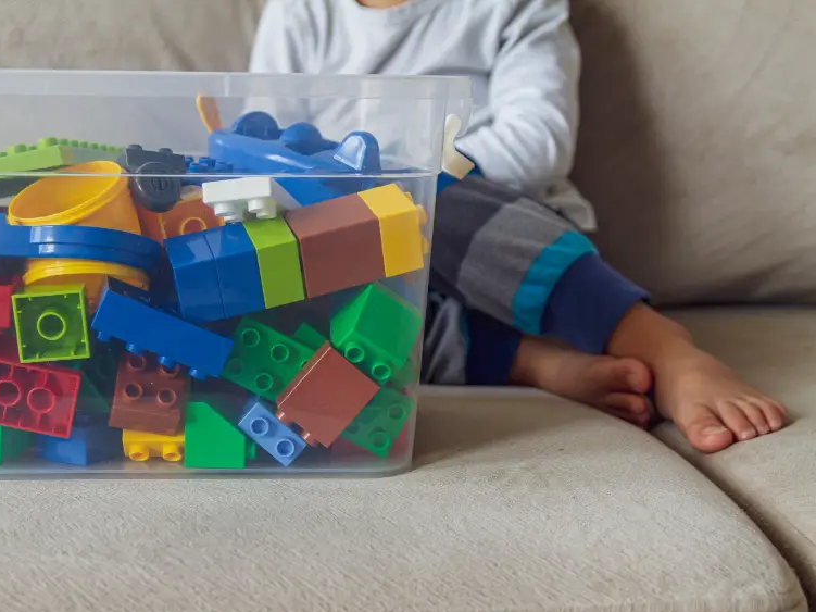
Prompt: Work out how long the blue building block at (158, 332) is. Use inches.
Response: 2.4

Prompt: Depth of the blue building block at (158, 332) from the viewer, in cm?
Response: 55.7

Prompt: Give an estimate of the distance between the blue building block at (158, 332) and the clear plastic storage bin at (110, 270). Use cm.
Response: 3.4

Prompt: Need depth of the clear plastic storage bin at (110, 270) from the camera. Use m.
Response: 0.551

